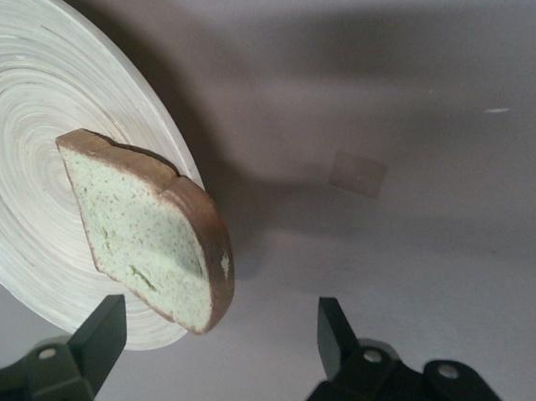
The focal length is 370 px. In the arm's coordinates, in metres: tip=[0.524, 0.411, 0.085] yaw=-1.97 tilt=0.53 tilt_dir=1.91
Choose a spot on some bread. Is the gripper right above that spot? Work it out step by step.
Bread: at (155, 230)
Going straight down, the gripper lands at: (286, 209)
Offset right in the picture ≈ -0.060 m
Offset up in the picture ≈ 0.006 m (measured parallel to the ground, though from here the point appears below the landing spot)
Picture right, in the arm's axes = (cos(yaw), sin(yaw)) = (cos(-1.97), sin(-1.97)) = (-0.389, -0.921)
Picture up, in the arm's axes = (-sin(yaw), cos(yaw)) = (0.921, -0.389)
Move = offset right · picture right + offset up · picture up = -0.060 · (-0.389, -0.921) + 0.006 · (0.921, -0.389) = (0.029, 0.053) m
Goal = tip + move = (0.524, 0.411) + (0.029, 0.053) = (0.553, 0.464) m
Distance to move = √(0.029² + 0.053²) = 0.060 m
Lined up (within 0.02 m)? 0.060 ≥ 0.02, so no
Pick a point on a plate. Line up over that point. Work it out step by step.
Plate: at (33, 75)
Going straight down, the gripper lands at: (286, 209)
Offset right in the picture ≈ -0.175 m
Offset up in the picture ≈ 0.079 m
Picture right, in the arm's axes = (cos(yaw), sin(yaw)) = (cos(-1.97), sin(-1.97)) = (-0.389, -0.921)
Picture up, in the arm's axes = (-sin(yaw), cos(yaw)) = (0.921, -0.389)
Move = offset right · picture right + offset up · picture up = -0.175 · (-0.389, -0.921) + 0.079 · (0.921, -0.389) = (0.141, 0.130) m
Goal = tip + move = (0.524, 0.411) + (0.141, 0.130) = (0.665, 0.541) m
Distance to move = √(0.141² + 0.130²) = 0.192 m
Lined up before the move (within 0.02 m)? 0.192 ≥ 0.02, so no
